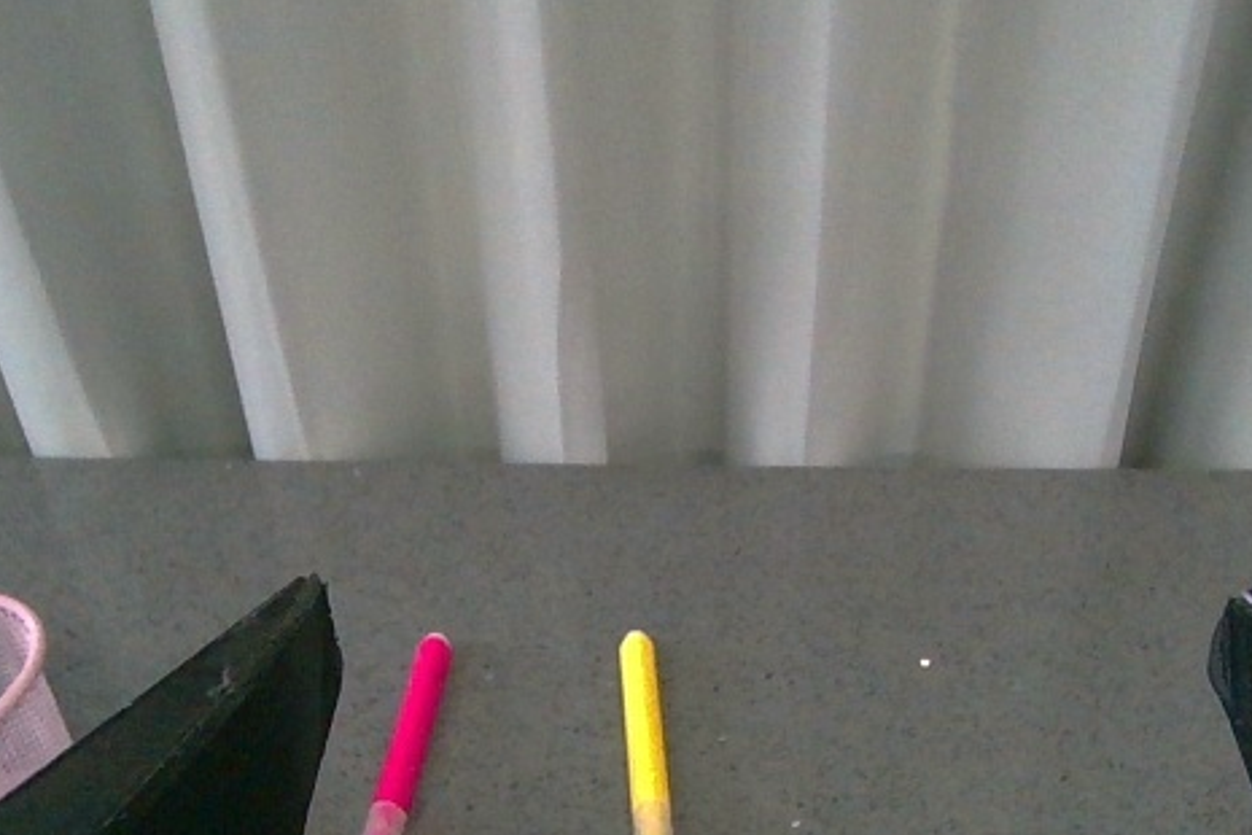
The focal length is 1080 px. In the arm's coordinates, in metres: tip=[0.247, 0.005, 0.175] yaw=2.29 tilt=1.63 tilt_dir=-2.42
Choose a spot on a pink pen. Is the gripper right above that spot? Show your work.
Pink pen: pixel (391, 804)
Going straight down, the gripper lands: below the image
Offset right in the image: about -0.128 m
Offset up in the image: about 0.223 m
Image right, in the arm's axes = (cos(yaw), sin(yaw)) = (cos(2.29), sin(2.29)) = (-0.659, 0.752)
Image up, in the arm's axes = (-sin(yaw), cos(yaw)) = (-0.752, -0.659)
Move = offset right * image right + offset up * image up = -0.128 * (-0.659, 0.752) + 0.223 * (-0.752, -0.659) = (-0.083, -0.243) m
New position = tip + move = (0.247, 0.005) + (-0.083, -0.243) = (0.164, -0.238) m
Distance to move = sqrt((-0.083)^2 + (-0.243)^2) = 0.257 m
Lined up (within 0.02 m)? 0.257 >= 0.02, so no
